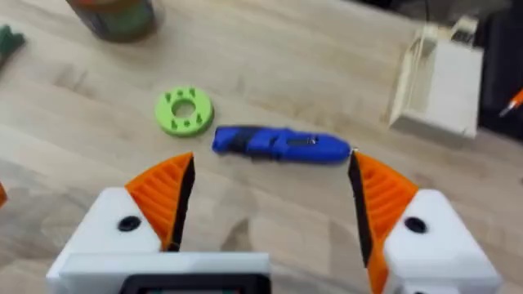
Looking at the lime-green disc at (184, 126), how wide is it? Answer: 3.5 in
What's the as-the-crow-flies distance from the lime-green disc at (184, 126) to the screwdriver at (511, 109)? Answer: 19.6 in
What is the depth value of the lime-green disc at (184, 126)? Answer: 18.1 in
